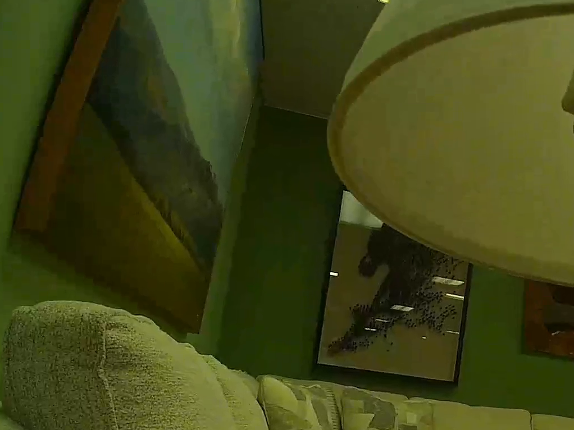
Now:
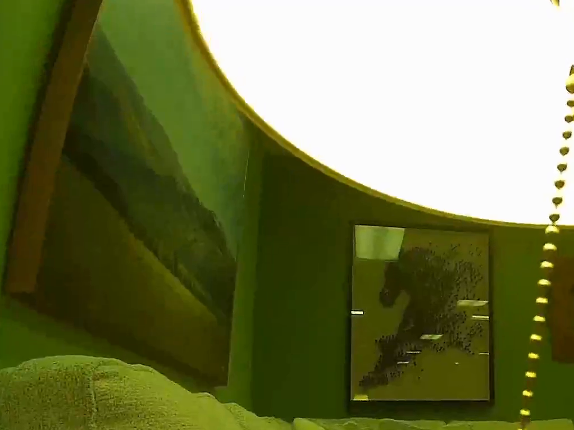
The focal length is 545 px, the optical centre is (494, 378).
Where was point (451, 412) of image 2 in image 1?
[415, 388]
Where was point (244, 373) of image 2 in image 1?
[215, 322]
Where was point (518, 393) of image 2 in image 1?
[482, 378]
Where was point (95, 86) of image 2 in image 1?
[121, 38]
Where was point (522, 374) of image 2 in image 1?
[488, 359]
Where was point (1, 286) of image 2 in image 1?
[12, 221]
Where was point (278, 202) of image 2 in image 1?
[272, 157]
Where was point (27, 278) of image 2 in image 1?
[38, 216]
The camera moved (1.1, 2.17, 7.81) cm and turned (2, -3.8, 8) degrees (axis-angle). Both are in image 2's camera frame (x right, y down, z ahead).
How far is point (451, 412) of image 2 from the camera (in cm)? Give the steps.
Match in image 1: (415, 388)
Lens distortion: small
Corrected for the turn = (415, 388) rotated by (-2, 3.8, -8) degrees = (455, 415)
Disparity in x = 455 - 451 = 4 px, too small to triangulate
Estimated depth ≈ 286.7 cm
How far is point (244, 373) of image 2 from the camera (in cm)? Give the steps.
Match in image 1: (215, 322)
Lens distortion: too large to triangulate
Estimated depth ≈ 245.6 cm
